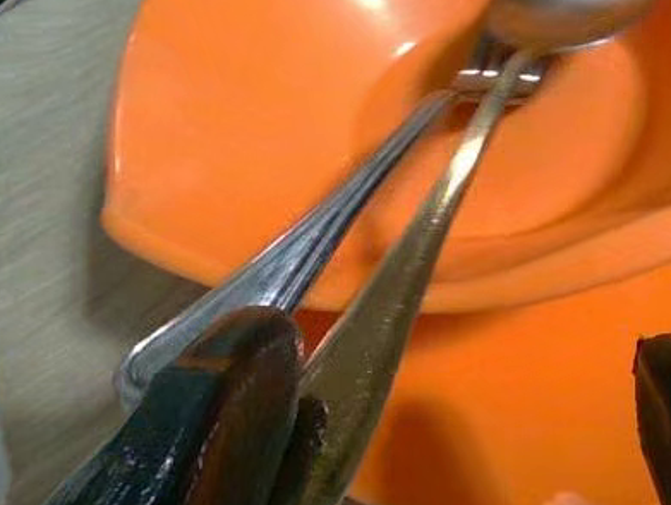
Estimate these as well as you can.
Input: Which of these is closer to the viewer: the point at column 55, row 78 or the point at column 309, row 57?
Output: the point at column 309, row 57
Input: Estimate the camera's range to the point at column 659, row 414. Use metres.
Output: approximately 0.088 m
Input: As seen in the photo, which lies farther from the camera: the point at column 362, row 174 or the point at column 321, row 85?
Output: the point at column 321, row 85
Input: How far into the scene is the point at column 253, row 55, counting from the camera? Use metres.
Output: approximately 0.203 m
